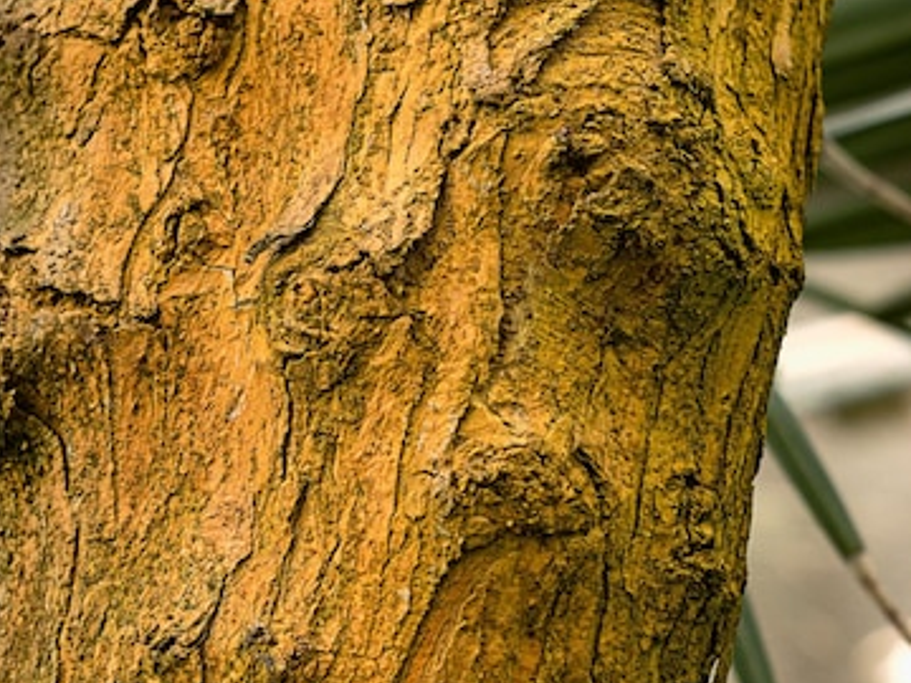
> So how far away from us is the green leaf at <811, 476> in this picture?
107.0 cm.
